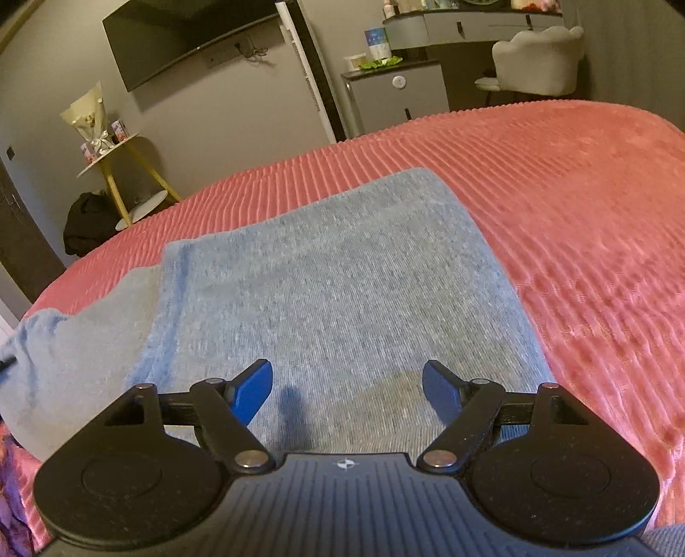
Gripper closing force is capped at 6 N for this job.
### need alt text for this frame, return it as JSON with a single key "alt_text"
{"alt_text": "Wrist camera view of a grey-blue cloth lying on a red ribbed bedspread, with a black gripper in the foreground and a room with a wall-mounted screen behind"}

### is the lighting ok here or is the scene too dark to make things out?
The lighting is fine, and the main surfaces and objects are clearly visible.

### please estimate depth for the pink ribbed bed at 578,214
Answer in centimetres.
20.5

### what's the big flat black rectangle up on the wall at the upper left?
It looks like a wall-mounted TV.

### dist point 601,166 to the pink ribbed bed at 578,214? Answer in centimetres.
12.1

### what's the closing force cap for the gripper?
The closing force is capped at 6 N.

